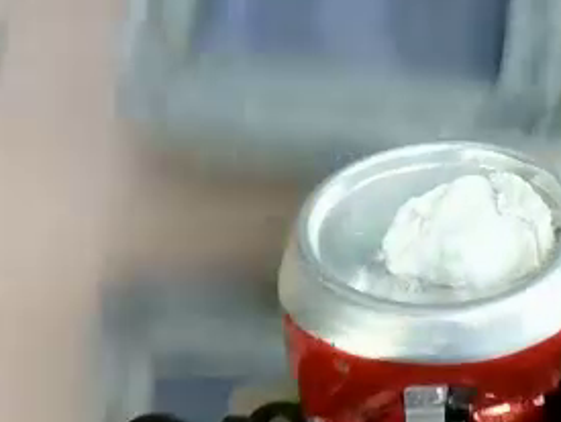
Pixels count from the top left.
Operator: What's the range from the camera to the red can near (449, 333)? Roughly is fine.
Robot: Roughly 11 centimeters from the viewpoint.
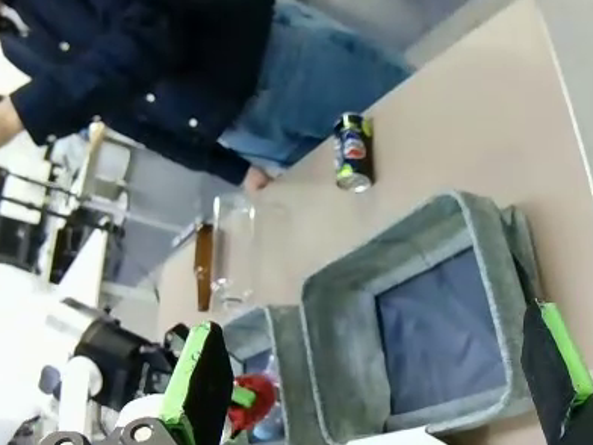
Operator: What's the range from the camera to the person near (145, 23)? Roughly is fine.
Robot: Roughly 74 centimeters from the viewpoint.
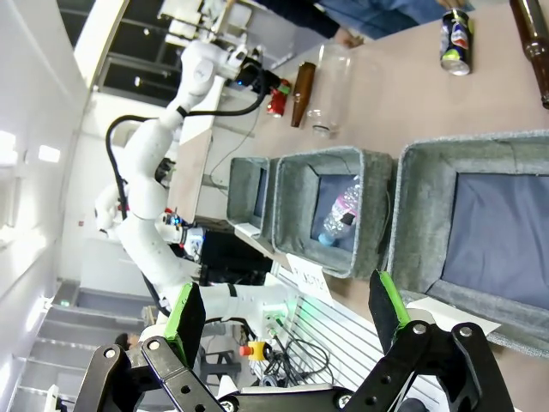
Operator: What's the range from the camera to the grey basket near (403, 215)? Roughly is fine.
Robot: Roughly 42 centimeters from the viewpoint.
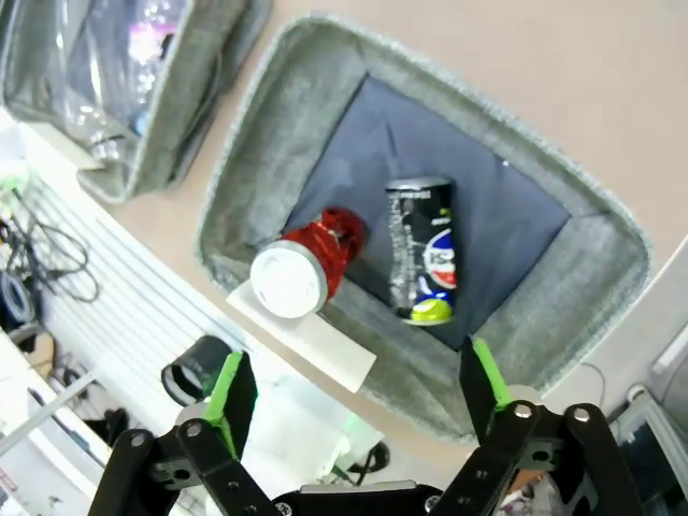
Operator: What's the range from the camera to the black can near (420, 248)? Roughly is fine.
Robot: Roughly 29 centimeters from the viewpoint.
